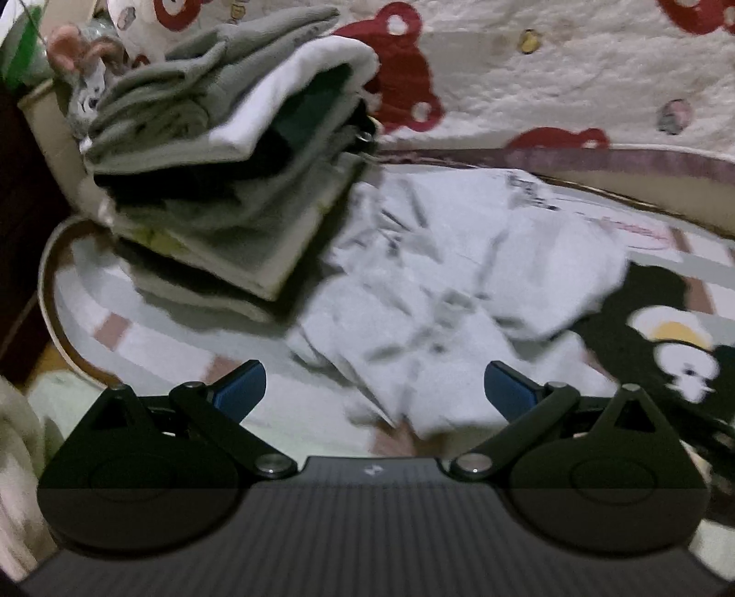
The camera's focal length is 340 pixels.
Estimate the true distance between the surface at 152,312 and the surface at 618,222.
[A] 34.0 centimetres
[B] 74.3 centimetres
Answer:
B
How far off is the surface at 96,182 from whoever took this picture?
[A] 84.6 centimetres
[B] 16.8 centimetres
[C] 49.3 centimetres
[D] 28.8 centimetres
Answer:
D
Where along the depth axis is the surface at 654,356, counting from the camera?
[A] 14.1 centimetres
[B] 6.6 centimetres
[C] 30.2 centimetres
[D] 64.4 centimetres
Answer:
C
